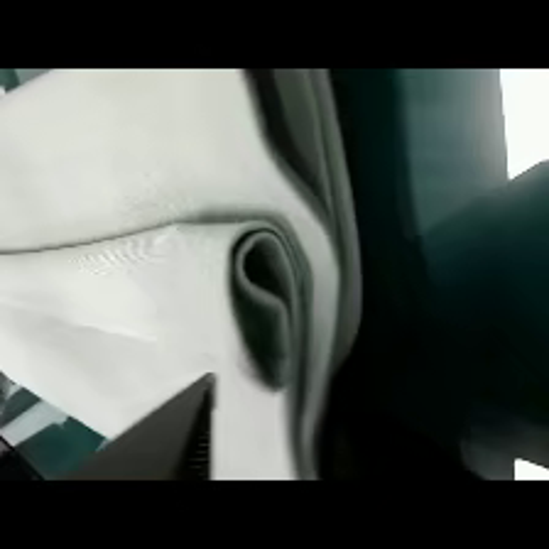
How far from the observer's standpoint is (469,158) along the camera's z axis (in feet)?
0.419

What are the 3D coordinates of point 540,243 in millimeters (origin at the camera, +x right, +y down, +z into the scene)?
(67, -14, 125)

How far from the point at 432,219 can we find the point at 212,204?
0.075m

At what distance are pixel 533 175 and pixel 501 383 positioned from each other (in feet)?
0.190

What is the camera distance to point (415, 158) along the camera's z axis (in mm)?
137

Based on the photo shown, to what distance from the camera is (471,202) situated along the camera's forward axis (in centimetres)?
13.2

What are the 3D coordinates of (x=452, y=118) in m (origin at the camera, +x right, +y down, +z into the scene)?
(0.048, -0.042, 0.126)

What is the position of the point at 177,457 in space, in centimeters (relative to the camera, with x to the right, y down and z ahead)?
(-1.3, 3.2, 11.7)

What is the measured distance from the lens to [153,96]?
0.605 feet

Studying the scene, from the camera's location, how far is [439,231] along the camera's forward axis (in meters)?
0.143

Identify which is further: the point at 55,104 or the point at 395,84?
the point at 55,104

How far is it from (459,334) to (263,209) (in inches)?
2.66

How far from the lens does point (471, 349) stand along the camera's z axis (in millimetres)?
152

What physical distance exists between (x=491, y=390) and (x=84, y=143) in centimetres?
17.3

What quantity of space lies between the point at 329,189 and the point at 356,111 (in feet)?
0.072

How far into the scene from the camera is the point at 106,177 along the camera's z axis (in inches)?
8.86

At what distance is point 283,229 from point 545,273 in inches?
2.83

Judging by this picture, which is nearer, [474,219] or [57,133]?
[474,219]

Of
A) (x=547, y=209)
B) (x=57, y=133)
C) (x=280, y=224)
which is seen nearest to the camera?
(x=547, y=209)

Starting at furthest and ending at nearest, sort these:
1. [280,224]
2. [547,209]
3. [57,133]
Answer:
[57,133] → [280,224] → [547,209]

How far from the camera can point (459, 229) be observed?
5.44 inches

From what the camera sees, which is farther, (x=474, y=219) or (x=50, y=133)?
(x=50, y=133)

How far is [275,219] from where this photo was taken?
0.560 feet
